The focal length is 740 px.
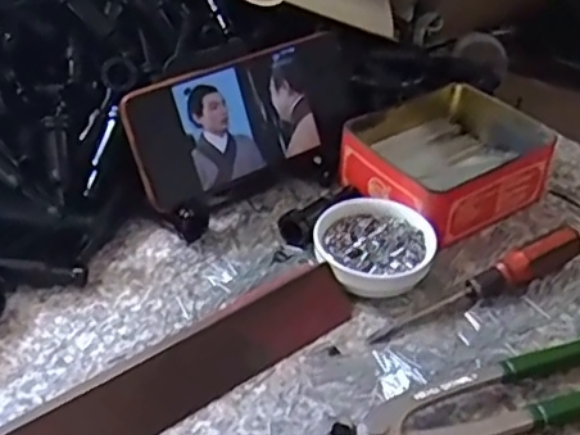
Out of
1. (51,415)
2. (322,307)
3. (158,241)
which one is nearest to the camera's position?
(51,415)

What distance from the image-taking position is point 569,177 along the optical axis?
561 millimetres

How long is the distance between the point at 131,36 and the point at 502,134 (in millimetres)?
291

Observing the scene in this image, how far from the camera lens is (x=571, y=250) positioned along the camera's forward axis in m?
0.465

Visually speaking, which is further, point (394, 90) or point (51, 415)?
point (394, 90)

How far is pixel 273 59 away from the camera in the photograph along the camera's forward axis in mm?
507

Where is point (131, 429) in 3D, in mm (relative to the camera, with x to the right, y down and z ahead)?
(-77, 103, 366)

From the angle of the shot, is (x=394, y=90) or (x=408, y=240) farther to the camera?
(x=394, y=90)

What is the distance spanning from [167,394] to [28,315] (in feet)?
0.365

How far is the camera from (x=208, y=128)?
485 millimetres

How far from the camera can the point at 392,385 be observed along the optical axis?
40.0 cm

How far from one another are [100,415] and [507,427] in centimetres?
20.0

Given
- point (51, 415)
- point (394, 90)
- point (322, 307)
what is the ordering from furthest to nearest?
point (394, 90)
point (322, 307)
point (51, 415)

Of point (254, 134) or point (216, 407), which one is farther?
point (254, 134)

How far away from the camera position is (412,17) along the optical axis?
30.83 inches

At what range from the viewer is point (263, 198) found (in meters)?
0.529

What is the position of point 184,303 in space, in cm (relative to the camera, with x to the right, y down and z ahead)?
(-6.3, 5.1, 44.5)

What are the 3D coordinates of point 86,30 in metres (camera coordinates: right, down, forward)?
(-0.145, -0.133, 0.523)

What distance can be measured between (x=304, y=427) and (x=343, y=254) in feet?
0.387

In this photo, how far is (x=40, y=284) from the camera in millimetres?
448

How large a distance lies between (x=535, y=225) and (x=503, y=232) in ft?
0.087

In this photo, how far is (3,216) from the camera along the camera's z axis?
43.7 cm

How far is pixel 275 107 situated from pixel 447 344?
0.197 meters
